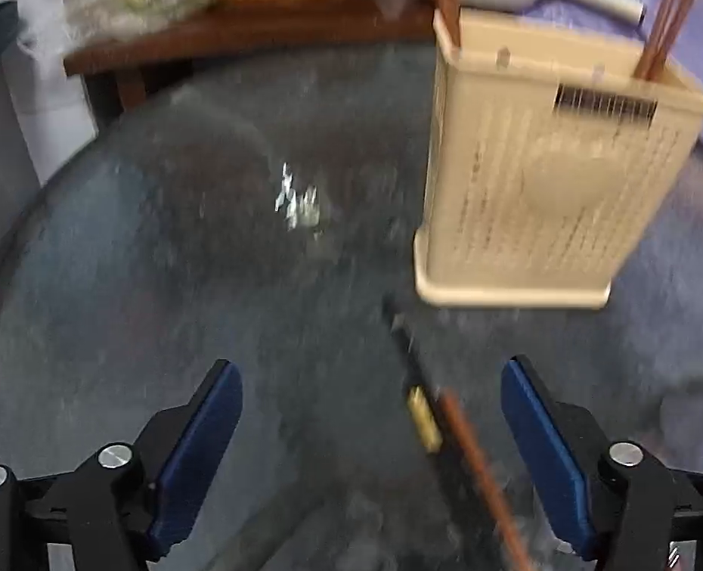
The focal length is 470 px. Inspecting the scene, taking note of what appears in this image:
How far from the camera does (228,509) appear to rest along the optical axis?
0.201m

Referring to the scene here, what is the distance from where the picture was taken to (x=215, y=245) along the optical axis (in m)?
0.314

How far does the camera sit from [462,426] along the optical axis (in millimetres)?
226

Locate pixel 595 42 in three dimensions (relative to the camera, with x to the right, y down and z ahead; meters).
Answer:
(0.137, -0.134, 0.208)

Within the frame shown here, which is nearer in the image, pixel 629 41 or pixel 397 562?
pixel 397 562

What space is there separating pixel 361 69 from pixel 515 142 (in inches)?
14.82

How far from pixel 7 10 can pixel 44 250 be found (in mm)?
514

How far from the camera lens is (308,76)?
1.623 ft

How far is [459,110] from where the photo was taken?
0.597 feet

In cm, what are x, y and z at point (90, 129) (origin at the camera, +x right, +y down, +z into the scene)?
(-50.4, -28.4, 75.0)

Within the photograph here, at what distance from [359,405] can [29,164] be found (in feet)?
2.928

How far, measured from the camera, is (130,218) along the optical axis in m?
0.331

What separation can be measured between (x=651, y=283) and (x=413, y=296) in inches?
7.30

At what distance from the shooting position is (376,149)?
0.396 metres

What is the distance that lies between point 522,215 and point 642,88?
0.090 metres

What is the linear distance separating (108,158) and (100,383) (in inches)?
9.58

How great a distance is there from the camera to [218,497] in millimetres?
205

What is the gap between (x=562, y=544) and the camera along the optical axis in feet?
0.612

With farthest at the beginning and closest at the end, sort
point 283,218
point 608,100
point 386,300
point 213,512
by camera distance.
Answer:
point 283,218 > point 386,300 > point 213,512 > point 608,100

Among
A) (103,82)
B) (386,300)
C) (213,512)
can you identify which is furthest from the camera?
(103,82)

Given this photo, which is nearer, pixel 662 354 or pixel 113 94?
pixel 662 354

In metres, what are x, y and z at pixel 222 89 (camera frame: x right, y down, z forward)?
(-0.147, -0.215, 0.472)
